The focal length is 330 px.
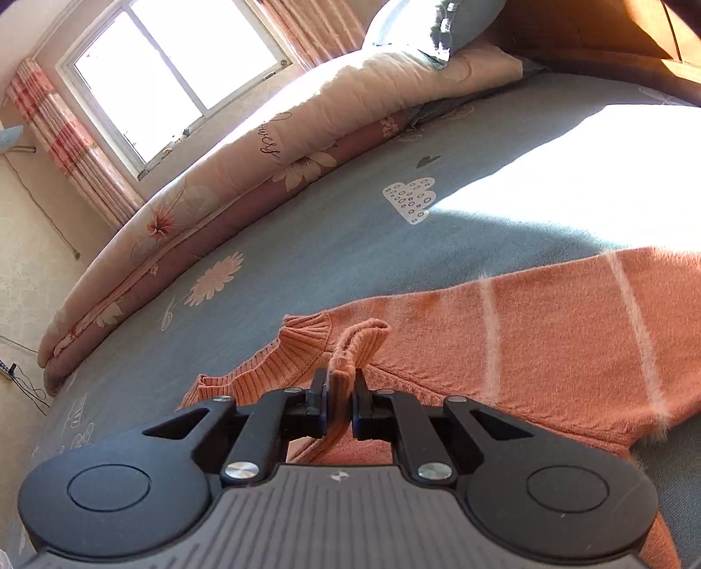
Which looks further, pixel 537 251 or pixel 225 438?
pixel 537 251

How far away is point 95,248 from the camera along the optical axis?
6.710 ft

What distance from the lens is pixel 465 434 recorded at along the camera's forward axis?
0.071 meters

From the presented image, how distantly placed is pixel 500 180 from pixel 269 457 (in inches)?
14.60

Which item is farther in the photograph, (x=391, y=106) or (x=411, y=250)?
(x=391, y=106)

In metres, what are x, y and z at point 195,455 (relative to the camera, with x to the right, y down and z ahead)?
(-0.031, 0.033, 0.060)

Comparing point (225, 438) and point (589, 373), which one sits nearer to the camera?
point (225, 438)

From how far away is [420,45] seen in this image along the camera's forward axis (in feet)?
1.728

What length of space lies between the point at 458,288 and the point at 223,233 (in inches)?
24.94

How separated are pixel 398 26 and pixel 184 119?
6.534 feet

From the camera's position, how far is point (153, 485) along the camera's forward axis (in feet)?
0.155

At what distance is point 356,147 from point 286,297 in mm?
440

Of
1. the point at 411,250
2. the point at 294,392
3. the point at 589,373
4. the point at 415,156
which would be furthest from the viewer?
the point at 415,156

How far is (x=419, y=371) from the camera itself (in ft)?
0.704

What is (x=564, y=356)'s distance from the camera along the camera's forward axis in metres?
0.161

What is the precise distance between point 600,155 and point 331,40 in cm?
198.8

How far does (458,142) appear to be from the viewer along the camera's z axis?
1.503ft

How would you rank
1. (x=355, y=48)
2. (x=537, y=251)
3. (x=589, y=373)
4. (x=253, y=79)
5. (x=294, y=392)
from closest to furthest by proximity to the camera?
(x=294, y=392) → (x=589, y=373) → (x=537, y=251) → (x=355, y=48) → (x=253, y=79)

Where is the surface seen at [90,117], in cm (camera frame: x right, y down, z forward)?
(-191.0, -141.0, 164.1)

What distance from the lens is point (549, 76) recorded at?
1.613 ft

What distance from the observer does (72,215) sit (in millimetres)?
1877

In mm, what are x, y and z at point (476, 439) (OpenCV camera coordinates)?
(32, 32, 66)

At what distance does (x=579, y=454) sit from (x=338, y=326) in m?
0.243
